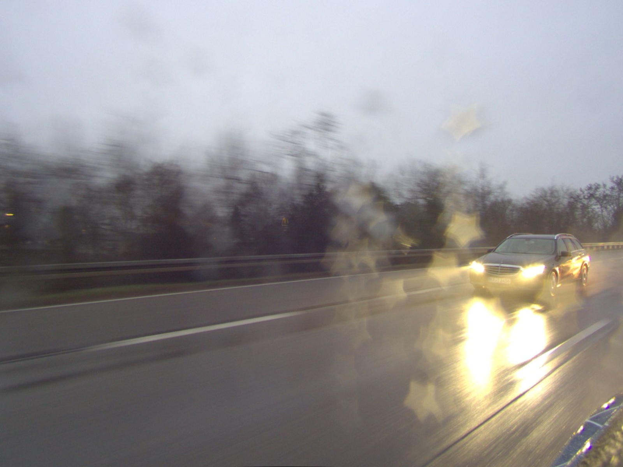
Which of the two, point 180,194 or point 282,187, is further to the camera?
point 282,187

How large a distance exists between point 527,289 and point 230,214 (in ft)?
31.2

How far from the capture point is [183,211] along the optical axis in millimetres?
12649

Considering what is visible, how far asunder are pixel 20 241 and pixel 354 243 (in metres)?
12.8

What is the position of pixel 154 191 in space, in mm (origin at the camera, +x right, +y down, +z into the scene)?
(-5014, -1295, 12048)

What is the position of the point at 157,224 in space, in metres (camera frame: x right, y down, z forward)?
(-4.80, -0.27, 11.81)

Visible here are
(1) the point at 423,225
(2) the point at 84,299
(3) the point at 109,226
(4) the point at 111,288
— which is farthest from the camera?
(1) the point at 423,225

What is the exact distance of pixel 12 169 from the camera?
417 inches

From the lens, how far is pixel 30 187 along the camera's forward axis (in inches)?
423

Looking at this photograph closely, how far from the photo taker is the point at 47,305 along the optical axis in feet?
24.0

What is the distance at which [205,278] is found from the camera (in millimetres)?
12562

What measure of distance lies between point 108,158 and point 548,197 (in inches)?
1699

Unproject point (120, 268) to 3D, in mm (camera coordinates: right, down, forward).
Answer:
(-4473, 791, 8807)

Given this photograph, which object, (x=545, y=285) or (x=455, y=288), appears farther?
(x=455, y=288)

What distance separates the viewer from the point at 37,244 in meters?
10.2

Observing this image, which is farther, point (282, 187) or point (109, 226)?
point (282, 187)

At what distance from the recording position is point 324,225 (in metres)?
19.0

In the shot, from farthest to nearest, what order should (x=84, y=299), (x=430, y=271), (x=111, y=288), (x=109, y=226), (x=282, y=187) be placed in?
(x=282, y=187) > (x=430, y=271) > (x=109, y=226) > (x=111, y=288) > (x=84, y=299)

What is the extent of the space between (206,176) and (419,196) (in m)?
16.8

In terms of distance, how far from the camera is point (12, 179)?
10763mm

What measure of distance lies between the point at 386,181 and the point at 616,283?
14.3 m

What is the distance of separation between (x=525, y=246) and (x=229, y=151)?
1130 centimetres

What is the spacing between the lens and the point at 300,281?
11.3m
